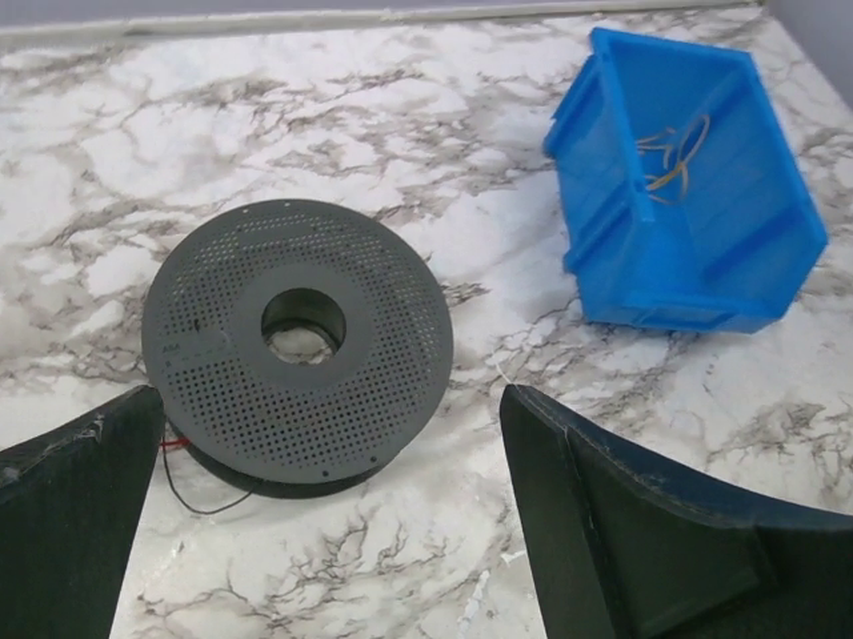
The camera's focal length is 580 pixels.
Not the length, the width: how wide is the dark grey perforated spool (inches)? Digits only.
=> 8
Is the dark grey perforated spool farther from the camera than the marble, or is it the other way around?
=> marble
